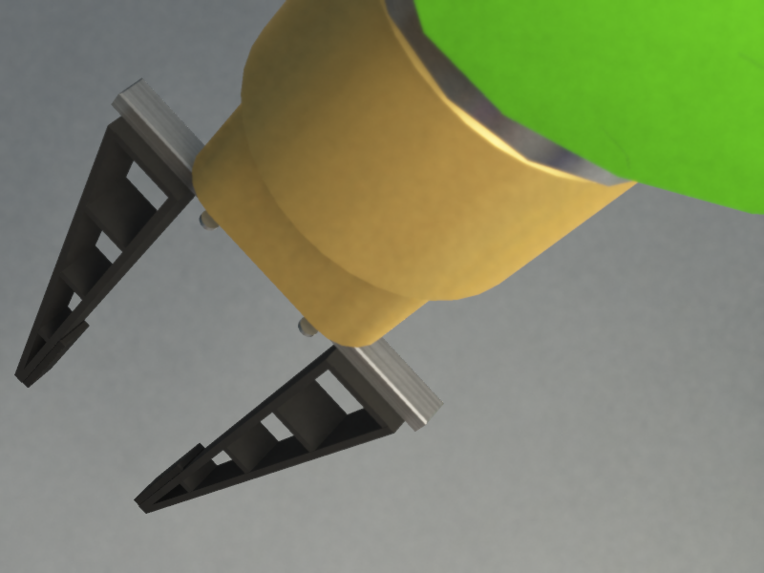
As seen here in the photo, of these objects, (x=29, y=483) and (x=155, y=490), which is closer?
(x=155, y=490)

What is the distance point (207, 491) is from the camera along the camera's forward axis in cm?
40.8

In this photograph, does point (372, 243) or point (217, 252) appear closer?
point (372, 243)

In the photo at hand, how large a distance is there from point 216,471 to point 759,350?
267 mm

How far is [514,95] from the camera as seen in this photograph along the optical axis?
0.729 ft

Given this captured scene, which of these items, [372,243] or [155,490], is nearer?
[372,243]

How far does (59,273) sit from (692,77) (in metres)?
0.227

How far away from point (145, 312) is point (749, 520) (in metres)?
0.258

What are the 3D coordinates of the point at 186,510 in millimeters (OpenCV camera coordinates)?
(-77, 88, 561)

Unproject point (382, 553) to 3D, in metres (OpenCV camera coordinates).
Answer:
(0.000, 0.104, 0.554)

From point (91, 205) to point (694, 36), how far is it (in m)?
0.205

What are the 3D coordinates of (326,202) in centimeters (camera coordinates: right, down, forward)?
(-1.1, -1.6, 26.9)

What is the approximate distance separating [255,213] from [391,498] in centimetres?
26.6

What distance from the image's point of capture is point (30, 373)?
428mm

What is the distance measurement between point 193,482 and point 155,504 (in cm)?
2.2

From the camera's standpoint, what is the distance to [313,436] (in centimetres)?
36.7

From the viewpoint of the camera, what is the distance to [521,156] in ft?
0.785

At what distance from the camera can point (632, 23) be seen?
0.642 feet

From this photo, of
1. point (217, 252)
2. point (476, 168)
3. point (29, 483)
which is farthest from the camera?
point (217, 252)

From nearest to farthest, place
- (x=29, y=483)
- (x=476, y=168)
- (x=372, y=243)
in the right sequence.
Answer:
(x=476, y=168)
(x=372, y=243)
(x=29, y=483)

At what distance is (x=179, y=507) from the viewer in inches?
22.10

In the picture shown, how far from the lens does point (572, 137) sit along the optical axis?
22.9cm

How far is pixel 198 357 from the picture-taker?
0.585 m
